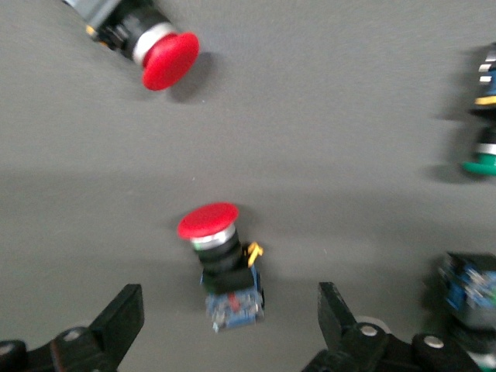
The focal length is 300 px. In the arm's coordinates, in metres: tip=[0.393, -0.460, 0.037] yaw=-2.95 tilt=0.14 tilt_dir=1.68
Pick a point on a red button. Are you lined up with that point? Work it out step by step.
Red button: pixel (221, 264)
Going straight down, the gripper lands at: (234, 282)
Gap right in the image ≈ -0.007 m
Gap up in the image ≈ 0.013 m
Image right, in the arm's axes = (cos(yaw), sin(yaw)) = (cos(-2.95), sin(-2.95)) = (-0.982, -0.190)
Image up, in the arm's axes = (-sin(yaw), cos(yaw)) = (0.190, -0.982)
Move = gap right × image right + gap up × image up = -0.007 × (-0.982, -0.190) + 0.013 × (0.190, -0.982) = (0.009, -0.011) m
New position = tip + move = (0.393, -0.460) + (0.009, -0.011) = (0.402, -0.471) m
Distance to move = √(0.009² + (-0.011)²) = 0.014 m
Lined up (within 0.02 m)? 0.014 < 0.02, so yes
